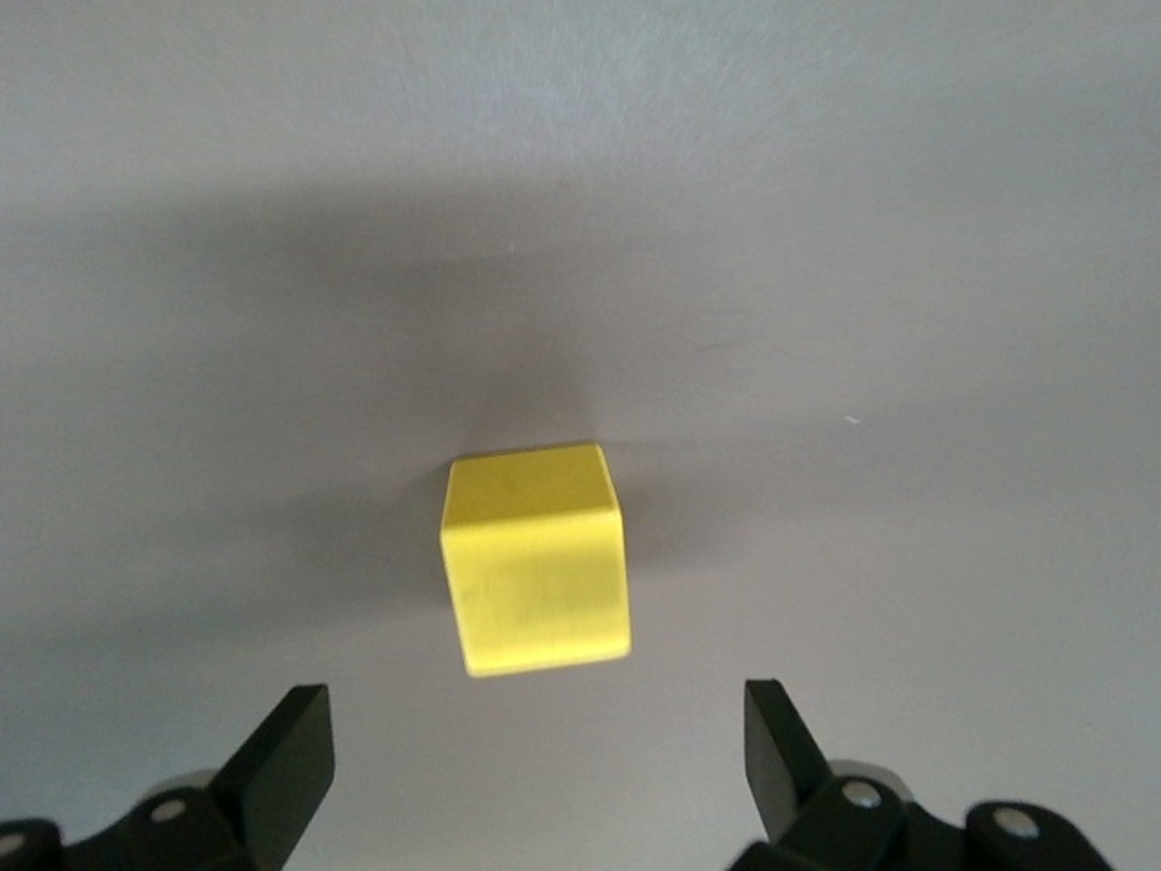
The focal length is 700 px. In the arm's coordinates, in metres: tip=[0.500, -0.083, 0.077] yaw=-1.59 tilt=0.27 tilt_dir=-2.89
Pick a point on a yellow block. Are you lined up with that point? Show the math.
Yellow block: at (536, 559)
Where the gripper would land: (535, 611)
Gap right in the image: about 0.000 m
Gap up in the image: about 0.017 m
Image right, in the arm's axes = (cos(yaw), sin(yaw)) = (cos(-1.59), sin(-1.59)) = (-0.019, -1.000)
Image up, in the arm's axes = (-sin(yaw), cos(yaw)) = (1.000, -0.019)
Move = gap right * image right + gap up * image up = 0.000 * (-0.019, -1.000) + 0.017 * (1.000, -0.019) = (0.017, 0.000) m
Target = tip + move = (0.500, -0.083) + (0.017, 0.000) = (0.517, -0.083) m
Length of the move = sqrt(0.017^2 + 0.000^2) = 0.017 m
Lined up (within 0.02 m)? 0.017 < 0.02, so yes
